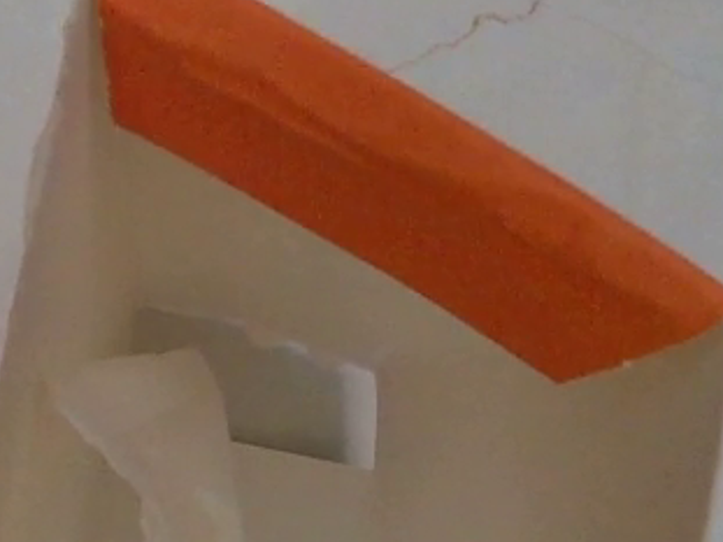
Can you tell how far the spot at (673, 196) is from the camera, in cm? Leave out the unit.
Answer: 24.8
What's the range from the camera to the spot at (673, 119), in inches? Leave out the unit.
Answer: 10.0
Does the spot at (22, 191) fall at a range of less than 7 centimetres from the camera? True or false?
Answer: false
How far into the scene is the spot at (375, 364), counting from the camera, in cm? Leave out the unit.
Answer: 19.9
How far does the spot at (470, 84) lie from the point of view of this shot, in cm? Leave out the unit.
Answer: 23.0
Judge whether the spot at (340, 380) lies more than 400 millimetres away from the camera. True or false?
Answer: false
